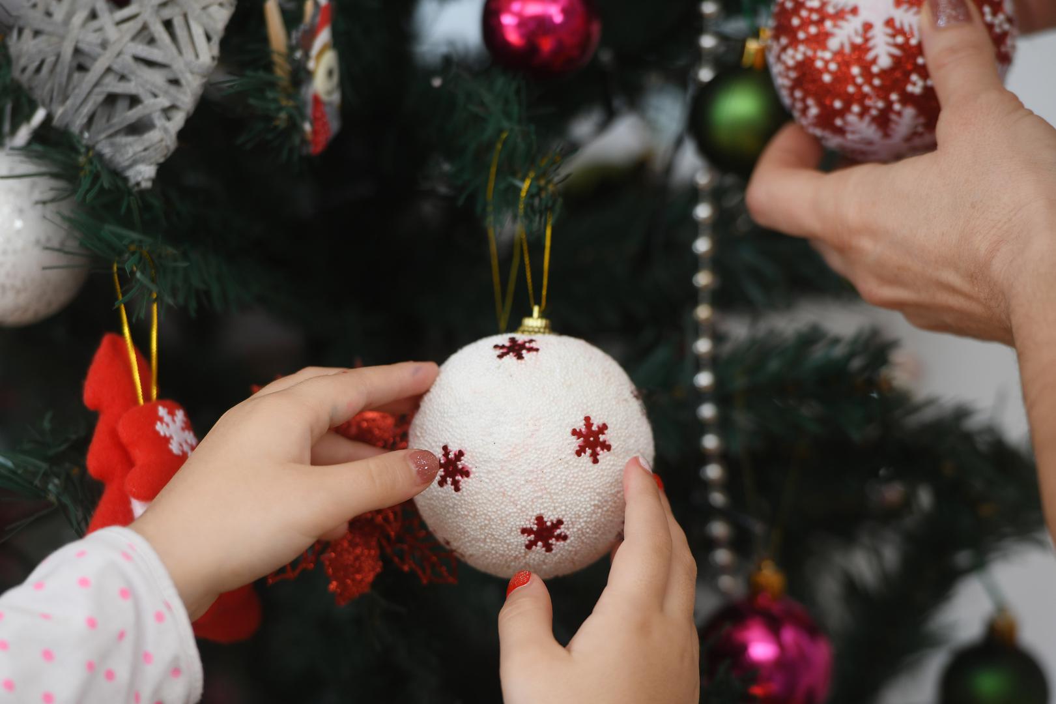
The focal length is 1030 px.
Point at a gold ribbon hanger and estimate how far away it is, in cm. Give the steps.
Position in the image: (128, 330)
Endpoints: (134, 248), (142, 402)
Apparent size = sqrt((142 - 134)**2 + (402 - 248)**2) = 154 px
Real size ~ 5.1 cm
Depth = focal length * real size / apparent size = 1030 * 5.1 / 154 = 34.1 cm
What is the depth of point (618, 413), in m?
0.331
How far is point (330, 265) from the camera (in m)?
0.482
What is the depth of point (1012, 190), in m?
0.338
